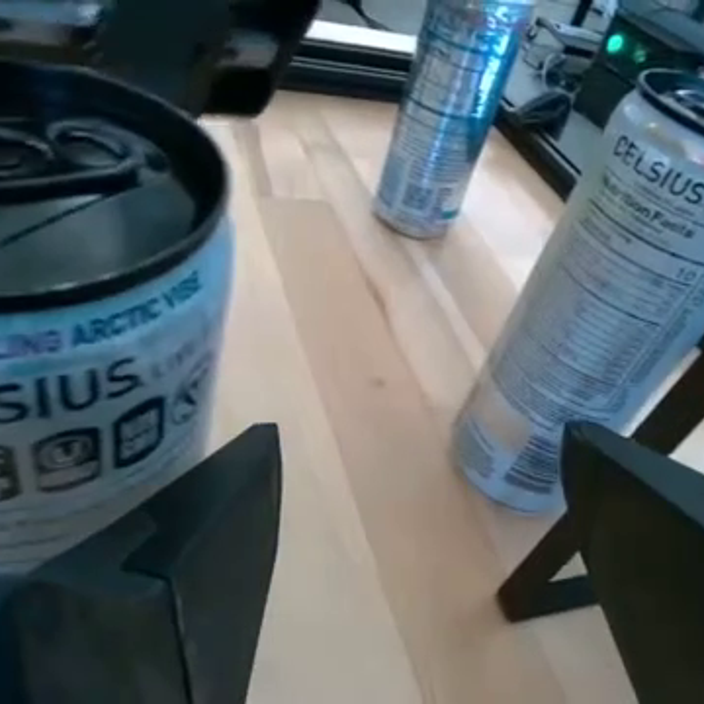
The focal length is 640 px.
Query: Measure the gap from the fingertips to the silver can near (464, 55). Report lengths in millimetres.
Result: 280
